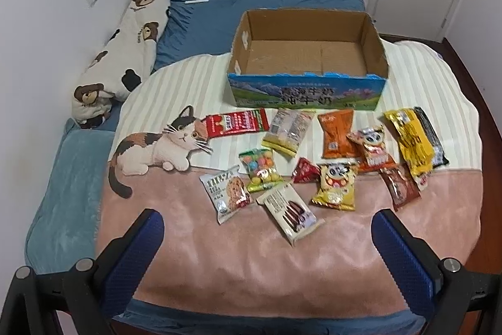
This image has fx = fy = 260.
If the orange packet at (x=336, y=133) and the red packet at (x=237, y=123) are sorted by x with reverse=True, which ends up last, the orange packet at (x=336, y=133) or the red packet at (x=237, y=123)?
the red packet
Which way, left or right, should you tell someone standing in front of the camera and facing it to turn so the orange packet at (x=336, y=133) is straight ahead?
left
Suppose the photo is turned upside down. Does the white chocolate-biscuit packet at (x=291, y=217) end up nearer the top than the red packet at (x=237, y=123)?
yes
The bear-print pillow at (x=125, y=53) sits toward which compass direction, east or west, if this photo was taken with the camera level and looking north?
west
